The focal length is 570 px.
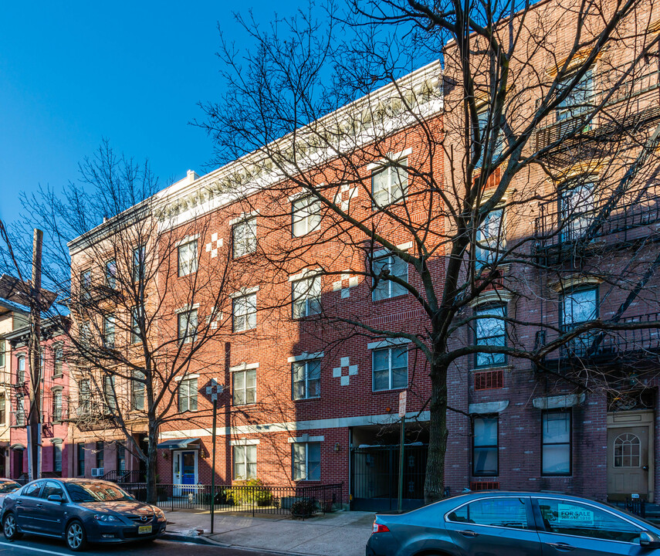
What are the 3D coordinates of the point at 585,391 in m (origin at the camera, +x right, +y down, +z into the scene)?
(5.97, 2.66, 13.40)

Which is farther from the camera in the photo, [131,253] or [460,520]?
[131,253]

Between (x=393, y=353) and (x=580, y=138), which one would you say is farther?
(x=393, y=353)

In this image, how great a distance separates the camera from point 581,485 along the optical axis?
13664 mm

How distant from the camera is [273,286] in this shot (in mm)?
20781

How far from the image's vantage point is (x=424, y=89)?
16828mm

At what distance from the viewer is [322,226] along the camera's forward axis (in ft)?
65.5

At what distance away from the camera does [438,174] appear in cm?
1744

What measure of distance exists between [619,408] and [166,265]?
18.5 metres

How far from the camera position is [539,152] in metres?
10.3

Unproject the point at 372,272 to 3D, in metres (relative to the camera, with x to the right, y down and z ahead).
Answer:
(0.82, -0.11, 11.12)

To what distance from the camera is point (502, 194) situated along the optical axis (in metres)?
10.9

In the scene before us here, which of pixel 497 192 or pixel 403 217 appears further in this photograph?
pixel 403 217

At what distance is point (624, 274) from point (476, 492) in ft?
18.1

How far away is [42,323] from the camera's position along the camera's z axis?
20.3m

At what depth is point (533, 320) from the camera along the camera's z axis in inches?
596

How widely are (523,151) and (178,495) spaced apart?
60.0 ft

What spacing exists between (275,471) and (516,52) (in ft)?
51.8

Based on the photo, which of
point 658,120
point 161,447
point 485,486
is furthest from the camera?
point 161,447

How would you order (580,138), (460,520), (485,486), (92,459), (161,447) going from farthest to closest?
1. (92,459)
2. (161,447)
3. (485,486)
4. (580,138)
5. (460,520)

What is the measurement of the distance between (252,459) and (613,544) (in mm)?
16872

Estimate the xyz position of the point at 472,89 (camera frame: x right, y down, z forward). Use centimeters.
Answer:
(268, -353, 1077)

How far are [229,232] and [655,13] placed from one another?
15715mm
